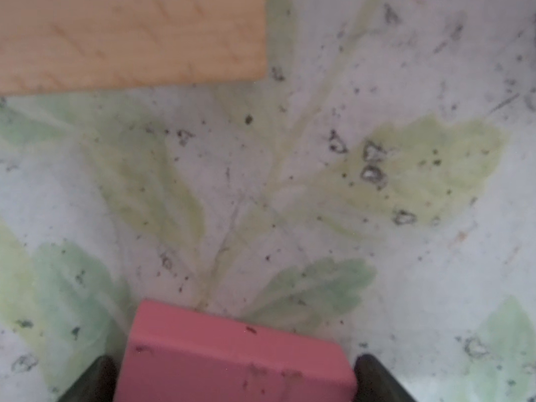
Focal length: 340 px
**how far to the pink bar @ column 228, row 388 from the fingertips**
1.1 centimeters

